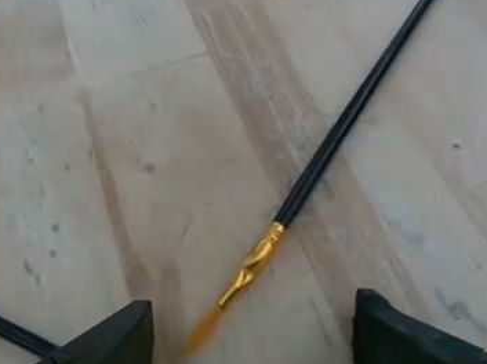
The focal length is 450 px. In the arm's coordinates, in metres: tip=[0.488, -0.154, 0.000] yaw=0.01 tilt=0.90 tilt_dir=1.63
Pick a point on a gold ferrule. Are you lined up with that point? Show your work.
Gold ferrule: at (261, 255)
Going straight down, the gripper lands at: (247, 315)
Offset right in the image ≈ 0.004 m
Offset up in the image ≈ 0.016 m
Image right, in the arm's axes = (cos(yaw), sin(yaw)) = (cos(0.01), sin(0.01)) = (1.000, 0.010)
Image up, in the arm's axes = (-sin(yaw), cos(yaw)) = (-0.010, 1.000)
Move = offset right * image right + offset up * image up = 0.004 * (1.000, 0.010) + 0.016 * (-0.010, 1.000) = (0.004, 0.016) m
Goal = tip + move = (0.488, -0.154) + (0.004, 0.016) = (0.492, -0.138) m
Distance to move = sqrt(0.004^2 + 0.016^2) = 0.016 m
Lined up (within 0.02 m)? 0.016 < 0.02, so yes
